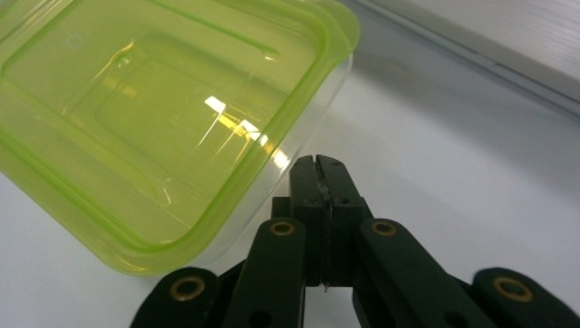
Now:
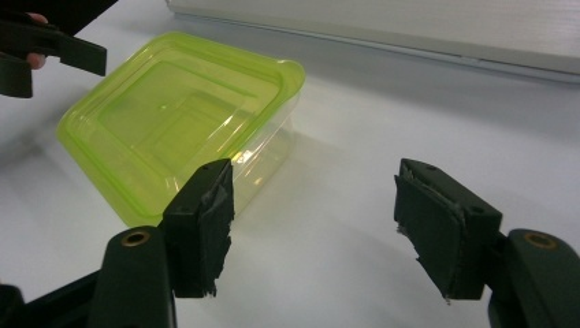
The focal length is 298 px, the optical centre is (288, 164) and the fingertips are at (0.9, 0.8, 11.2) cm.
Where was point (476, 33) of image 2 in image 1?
[505, 28]
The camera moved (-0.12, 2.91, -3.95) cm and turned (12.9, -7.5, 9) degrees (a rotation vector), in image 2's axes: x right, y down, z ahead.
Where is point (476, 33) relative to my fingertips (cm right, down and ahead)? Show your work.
Same point in image 1: (505, 28)
Lens distortion: small
Without the rotation = (505, 28) rotated by (-12.9, 7.5, -9) degrees = (527, 58)
Parallax in x = 527 - 476 = 51 px
Pixels from centre = 527 - 288 = 239 px
Depth = (focal length * move right - pixels from centre * move ahead) / parallax = (298 * (-0.12) - 239 * (-3.95)) / 51 = (-35.76 - (-944.05)) / 51 = 908.29 / 51 = 17.8 cm
Right of the camera ≈ 11.4 cm
Down from the camera ≈ -8.0 cm
From the fingertips = (right, down, depth) - fingertips = (11.4, -8.0, 17.8) - (0.9, 0.8, 11.2) = (10.5, -8.8, 6.6) cm
Between the fingers? no
